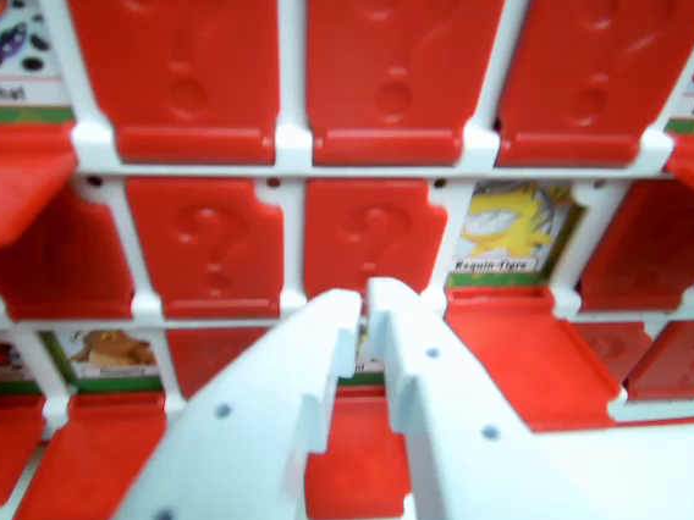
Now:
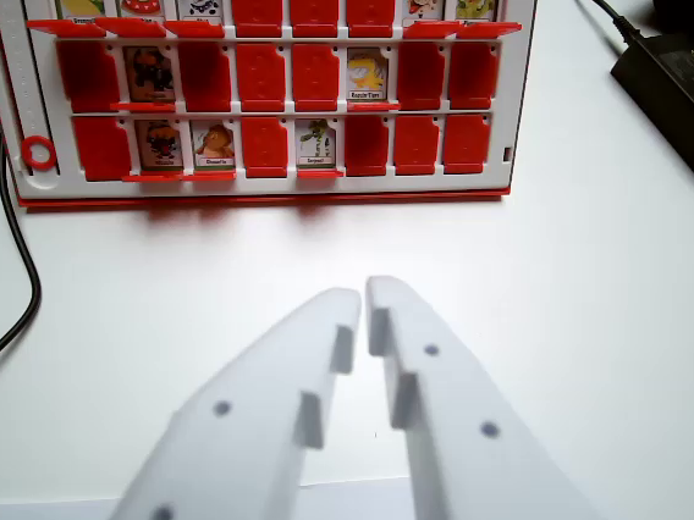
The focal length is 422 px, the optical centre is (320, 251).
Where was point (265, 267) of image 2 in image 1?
out of view
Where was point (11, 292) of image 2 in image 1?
out of view
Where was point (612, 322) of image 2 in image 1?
out of view
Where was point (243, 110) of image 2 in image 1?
[170, 317]
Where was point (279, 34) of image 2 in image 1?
[267, 157]
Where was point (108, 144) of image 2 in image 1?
out of view
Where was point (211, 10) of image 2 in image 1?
[29, 59]
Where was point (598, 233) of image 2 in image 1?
out of view
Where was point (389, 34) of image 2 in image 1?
[623, 162]
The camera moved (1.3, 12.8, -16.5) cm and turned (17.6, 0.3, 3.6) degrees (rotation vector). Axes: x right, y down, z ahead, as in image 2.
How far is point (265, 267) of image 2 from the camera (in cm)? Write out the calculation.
Match in image 1: out of view, so can't triangulate
Depth by eye ≈ 25.7 cm
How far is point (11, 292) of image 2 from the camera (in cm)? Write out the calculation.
Match in image 1: out of view, so can't triangulate
Depth by eye ≈ 24.0 cm
